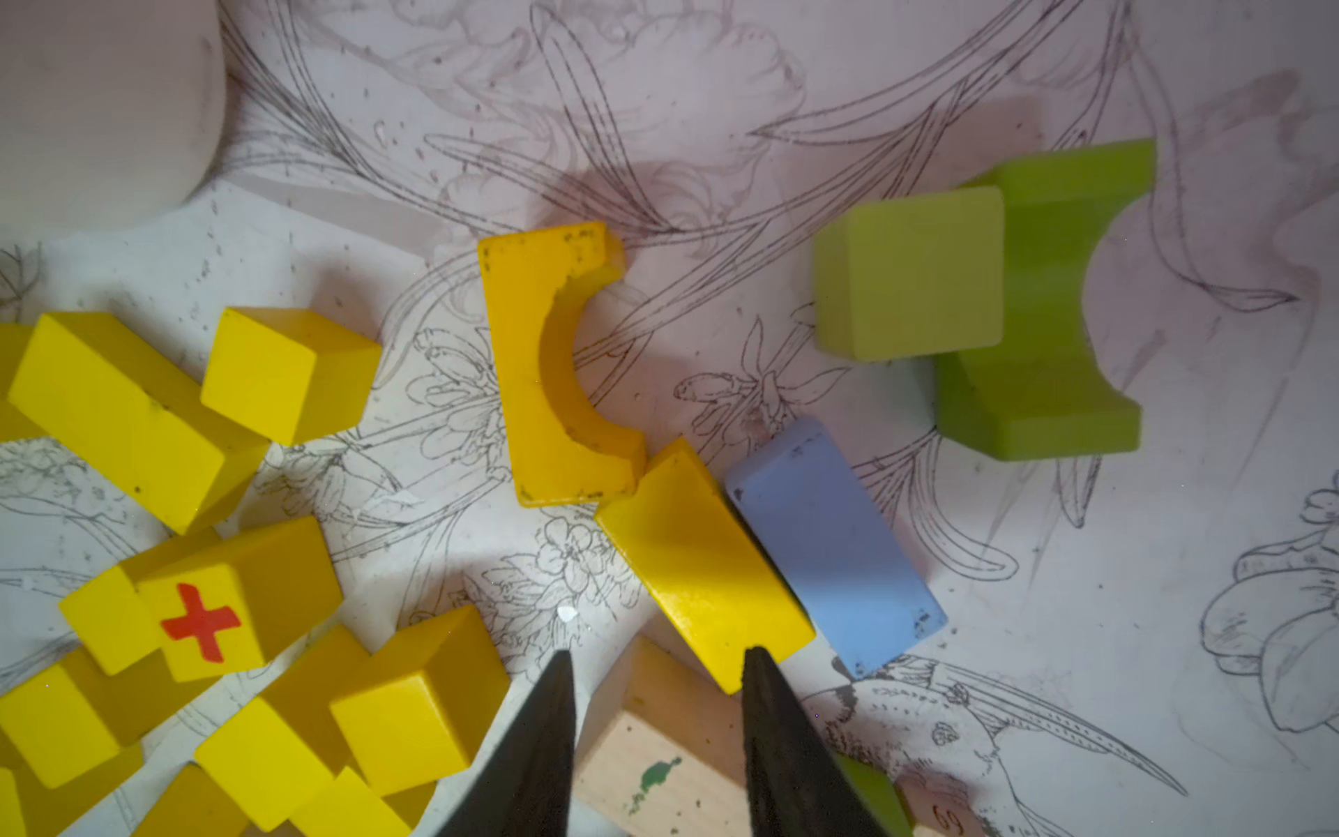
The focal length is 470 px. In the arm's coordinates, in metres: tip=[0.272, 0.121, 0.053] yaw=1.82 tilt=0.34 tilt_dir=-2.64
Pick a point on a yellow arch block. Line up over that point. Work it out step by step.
Yellow arch block: pixel (579, 460)
Spot straight below the gripper: (670, 597)
Offset right in the image ≈ -0.020 m
Offset up in the image ≈ 0.037 m
Image right, in the arm's axes = (cos(yaw), sin(yaw)) = (cos(1.82), sin(1.82)) = (-0.247, 0.969)
Image up, in the arm's axes = (-sin(yaw), cos(yaw)) = (-0.969, -0.247)
Move = offset right * image right + offset up * image up = -0.020 * (-0.247, 0.969) + 0.037 * (-0.969, -0.247) = (-0.031, -0.029) m
Goal = tip + move = (0.272, 0.121) + (-0.031, -0.029) = (0.241, 0.092) m
Length of the move = sqrt((-0.031)^2 + (-0.029)^2) = 0.042 m
Lined up before the move (within 0.02 m)? 0.042 >= 0.02, so no
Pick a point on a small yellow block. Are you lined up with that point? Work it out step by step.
Small yellow block: pixel (676, 533)
Spot straight below the gripper: (670, 597)
Offset right in the image ≈ 0.002 m
Offset up in the image ≈ 0.016 m
Image right, in the arm's axes = (cos(yaw), sin(yaw)) = (cos(1.82), sin(1.82)) = (-0.247, 0.969)
Image up, in the arm's axes = (-sin(yaw), cos(yaw)) = (-0.969, -0.247)
Move = offset right * image right + offset up * image up = 0.002 * (-0.247, 0.969) + 0.016 * (-0.969, -0.247) = (-0.016, -0.002) m
Goal = tip + move = (0.272, 0.121) + (-0.016, -0.002) = (0.256, 0.119) m
Length of the move = sqrt((-0.016)^2 + (-0.002)^2) = 0.016 m
Lined up (within 0.02 m)? 0.016 < 0.02, so yes
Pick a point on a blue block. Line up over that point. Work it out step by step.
Blue block: pixel (806, 507)
Spot straight below the gripper: (670, 597)
Offset right in the image ≈ 0.035 m
Offset up in the image ≈ 0.024 m
Image right, in the arm's axes = (cos(yaw), sin(yaw)) = (cos(1.82), sin(1.82)) = (-0.247, 0.969)
Image up, in the arm's axes = (-sin(yaw), cos(yaw)) = (-0.969, -0.247)
Move = offset right * image right + offset up * image up = 0.035 * (-0.247, 0.969) + 0.024 * (-0.969, -0.247) = (-0.032, 0.028) m
Goal = tip + move = (0.272, 0.121) + (-0.032, 0.028) = (0.240, 0.149) m
Length of the move = sqrt((-0.032)^2 + 0.028^2) = 0.043 m
Lined up before the move (within 0.02 m)? 0.043 >= 0.02, so no
